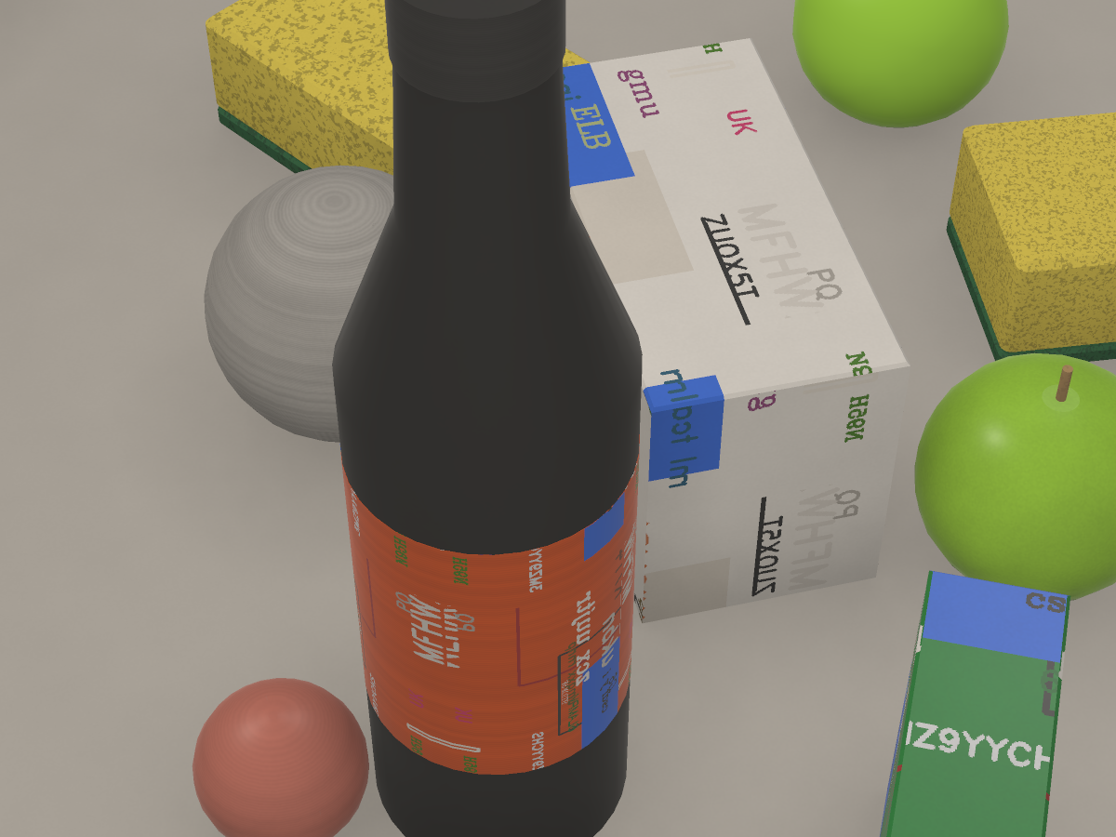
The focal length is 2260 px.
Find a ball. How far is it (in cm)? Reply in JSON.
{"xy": [281, 762], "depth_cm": 49.5}
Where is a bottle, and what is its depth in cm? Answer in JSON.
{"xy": [490, 445], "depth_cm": 41.4}
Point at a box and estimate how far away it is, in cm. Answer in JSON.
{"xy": [736, 331], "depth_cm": 52.5}
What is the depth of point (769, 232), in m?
0.548
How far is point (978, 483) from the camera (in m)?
0.538
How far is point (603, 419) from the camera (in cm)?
42.3
